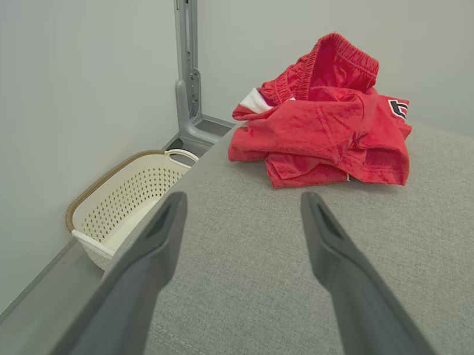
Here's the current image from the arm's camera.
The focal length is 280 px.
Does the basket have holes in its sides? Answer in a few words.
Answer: Yes, it does.
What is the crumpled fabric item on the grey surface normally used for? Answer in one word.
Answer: Wearing
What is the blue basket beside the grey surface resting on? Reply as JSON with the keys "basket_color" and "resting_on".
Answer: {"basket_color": "cream", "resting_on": "floor"}
What would you say the width of the thing located at (328, 123) is?
Answer: ~22.4 centimeters
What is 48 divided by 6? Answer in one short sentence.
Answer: 48 divided by 6 is 8.
